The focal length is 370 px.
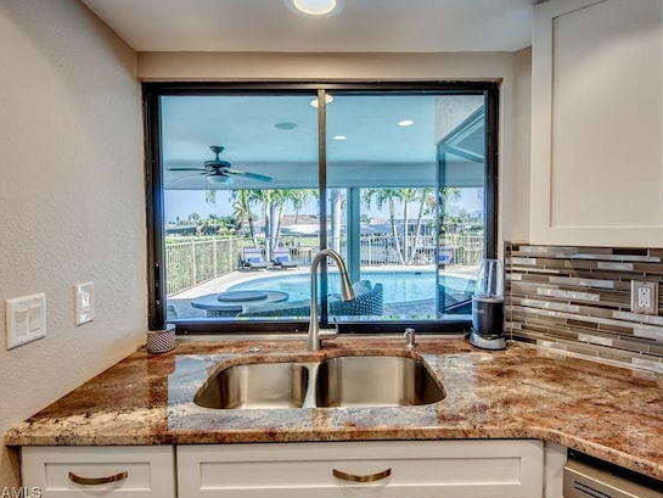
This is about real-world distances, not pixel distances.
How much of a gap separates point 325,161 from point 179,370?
1.03m

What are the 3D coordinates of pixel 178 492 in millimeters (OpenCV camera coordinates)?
(-388, 619, 949)

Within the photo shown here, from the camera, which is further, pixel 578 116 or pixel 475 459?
pixel 578 116

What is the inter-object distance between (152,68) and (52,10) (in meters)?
0.50

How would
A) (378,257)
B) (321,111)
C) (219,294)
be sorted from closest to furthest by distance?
1. (321,111)
2. (219,294)
3. (378,257)

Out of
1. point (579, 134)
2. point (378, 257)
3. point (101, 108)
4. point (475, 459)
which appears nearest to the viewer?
point (475, 459)

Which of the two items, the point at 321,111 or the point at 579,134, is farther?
the point at 321,111

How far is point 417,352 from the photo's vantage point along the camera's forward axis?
4.79 ft

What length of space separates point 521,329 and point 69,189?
68.9 inches

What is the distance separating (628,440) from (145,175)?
189 centimetres

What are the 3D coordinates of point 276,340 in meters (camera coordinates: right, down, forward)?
(-0.24, 0.41, 1.65)

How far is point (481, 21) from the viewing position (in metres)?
1.30

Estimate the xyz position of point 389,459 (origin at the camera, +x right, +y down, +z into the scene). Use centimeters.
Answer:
(15, 54, 93)

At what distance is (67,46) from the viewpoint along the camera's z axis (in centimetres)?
116

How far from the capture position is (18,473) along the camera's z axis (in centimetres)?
96

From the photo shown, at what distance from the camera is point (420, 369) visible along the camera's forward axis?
1.43m

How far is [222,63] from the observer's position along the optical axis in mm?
1589

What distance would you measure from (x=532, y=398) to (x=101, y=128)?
1676 mm

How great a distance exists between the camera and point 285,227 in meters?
2.31

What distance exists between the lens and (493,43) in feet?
4.78

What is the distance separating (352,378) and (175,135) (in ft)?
8.23

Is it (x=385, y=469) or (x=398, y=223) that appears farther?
(x=398, y=223)

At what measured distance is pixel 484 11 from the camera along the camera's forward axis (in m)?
1.25
